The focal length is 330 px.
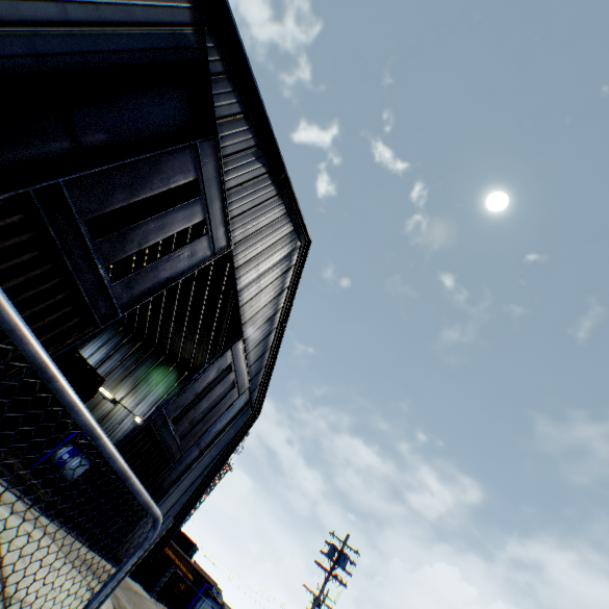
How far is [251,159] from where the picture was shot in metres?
13.9

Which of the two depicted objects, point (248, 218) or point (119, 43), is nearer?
point (119, 43)

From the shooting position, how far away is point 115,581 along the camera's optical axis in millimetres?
2463

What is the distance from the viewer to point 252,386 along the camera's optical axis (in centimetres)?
2223

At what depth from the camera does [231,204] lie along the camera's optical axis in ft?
45.7

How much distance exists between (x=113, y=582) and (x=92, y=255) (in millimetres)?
9361

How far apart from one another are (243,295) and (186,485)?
1229 centimetres

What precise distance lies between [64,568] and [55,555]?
0.61 m

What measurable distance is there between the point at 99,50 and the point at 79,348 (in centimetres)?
2793

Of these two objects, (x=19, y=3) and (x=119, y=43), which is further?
(x=119, y=43)

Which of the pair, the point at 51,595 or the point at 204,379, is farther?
the point at 204,379

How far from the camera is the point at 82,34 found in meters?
7.70

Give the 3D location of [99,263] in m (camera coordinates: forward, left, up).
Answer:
(9.90, 6.15, 1.21)

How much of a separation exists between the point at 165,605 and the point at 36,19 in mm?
37288

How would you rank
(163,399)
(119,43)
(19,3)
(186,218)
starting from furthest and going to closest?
(163,399), (186,218), (119,43), (19,3)

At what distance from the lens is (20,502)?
10135 mm

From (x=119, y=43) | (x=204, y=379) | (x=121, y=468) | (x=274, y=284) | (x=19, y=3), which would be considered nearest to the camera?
(x=121, y=468)

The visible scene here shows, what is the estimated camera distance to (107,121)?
926 cm

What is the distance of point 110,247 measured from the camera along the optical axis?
1007 cm

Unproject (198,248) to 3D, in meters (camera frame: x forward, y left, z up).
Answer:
(13.09, 4.24, 2.22)

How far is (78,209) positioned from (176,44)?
5515 mm

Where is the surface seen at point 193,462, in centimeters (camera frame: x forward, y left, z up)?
(1916, 649, -909)

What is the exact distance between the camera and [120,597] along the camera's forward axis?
1137 cm
